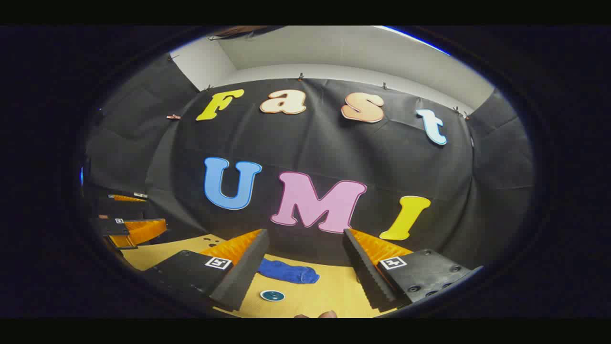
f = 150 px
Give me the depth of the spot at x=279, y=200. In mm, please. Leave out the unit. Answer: 596
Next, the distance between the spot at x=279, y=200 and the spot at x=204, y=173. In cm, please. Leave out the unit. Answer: 48.2
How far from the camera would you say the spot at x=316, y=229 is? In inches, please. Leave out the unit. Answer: 23.1
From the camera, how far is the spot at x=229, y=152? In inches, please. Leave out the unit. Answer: 24.3
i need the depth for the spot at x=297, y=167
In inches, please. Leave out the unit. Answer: 23.0
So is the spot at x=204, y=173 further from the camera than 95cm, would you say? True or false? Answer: False
